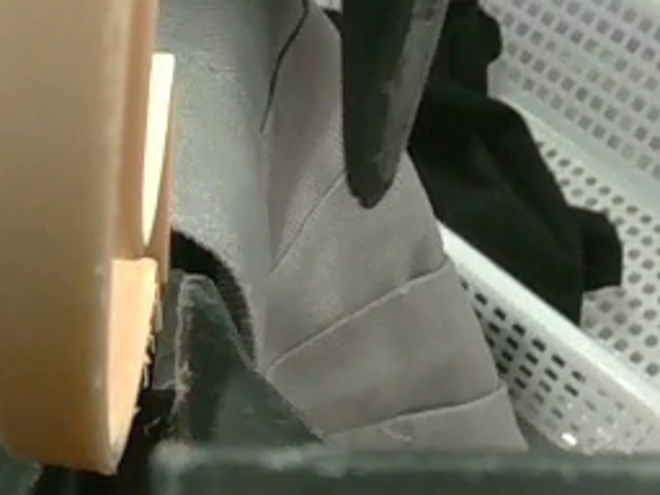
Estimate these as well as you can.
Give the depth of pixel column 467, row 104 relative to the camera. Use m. around 0.593 m
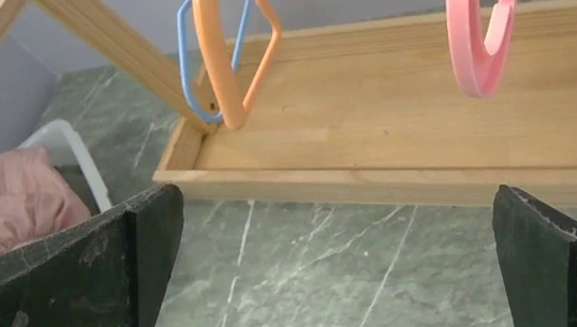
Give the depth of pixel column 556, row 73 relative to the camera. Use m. around 0.575 m
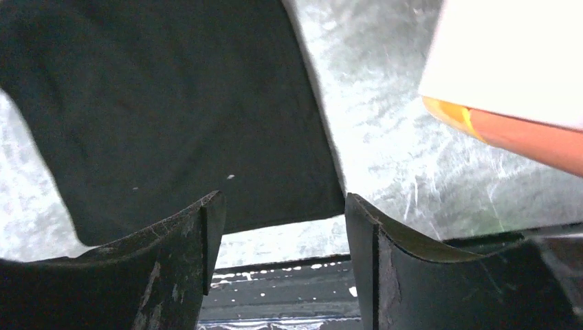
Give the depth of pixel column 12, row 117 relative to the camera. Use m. around 0.367 m
